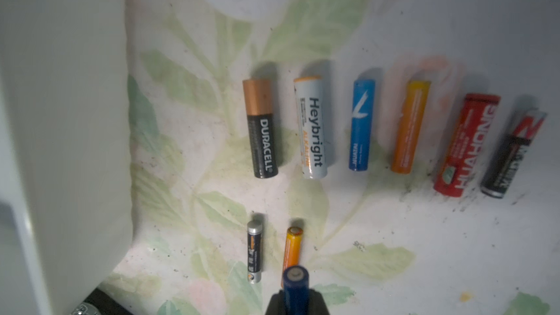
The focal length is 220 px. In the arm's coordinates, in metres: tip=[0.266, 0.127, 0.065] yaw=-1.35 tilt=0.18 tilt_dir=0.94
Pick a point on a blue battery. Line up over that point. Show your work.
Blue battery: at (294, 312)
Going straight down, the gripper lands at: (299, 236)
Offset right in the image ~ 0.003 m
Offset up in the image ~ 0.005 m, after correcting for the viewing angle (in raw pixels, the point is below the landing spot)
Image right, in the arm's axes = (cos(yaw), sin(yaw)) = (cos(-1.35), sin(-1.35)) = (0.219, -0.976)
Image up, in the arm's axes = (-sin(yaw), cos(yaw)) = (0.976, 0.219)
Move = offset right * image right + offset up * image up = 0.003 * (0.219, -0.976) + 0.005 * (0.976, 0.219) = (0.006, -0.002) m
Goal = tip + move = (0.266, 0.127) + (0.006, -0.002) = (0.272, 0.125) m
Distance to move = sqrt(0.006**2 + (-0.002)**2) = 0.006 m
Already lined up (within 0.02 m)? 0.006 < 0.02, so yes
